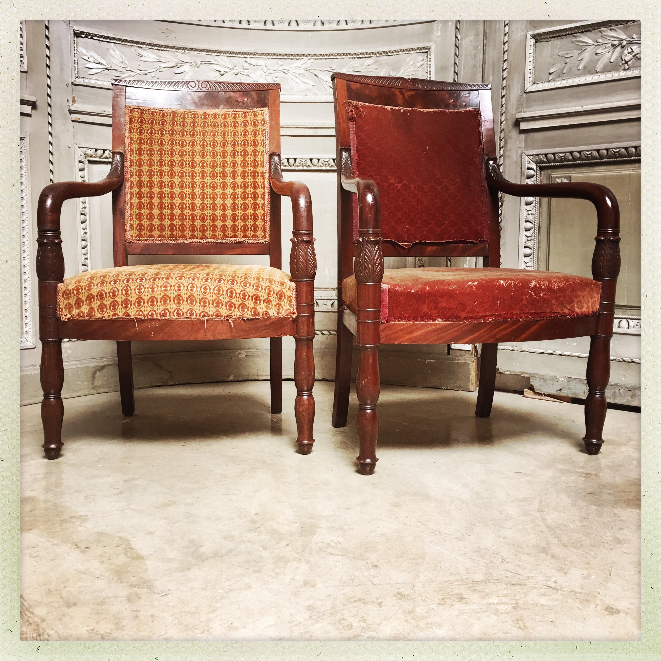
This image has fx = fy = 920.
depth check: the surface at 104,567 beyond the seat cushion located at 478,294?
No
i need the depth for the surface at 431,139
2.31 meters
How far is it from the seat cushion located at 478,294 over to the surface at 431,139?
0.54 meters
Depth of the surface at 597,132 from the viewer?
2.58 meters
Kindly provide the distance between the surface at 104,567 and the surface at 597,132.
1.78 meters
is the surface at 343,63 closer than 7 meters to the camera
Yes
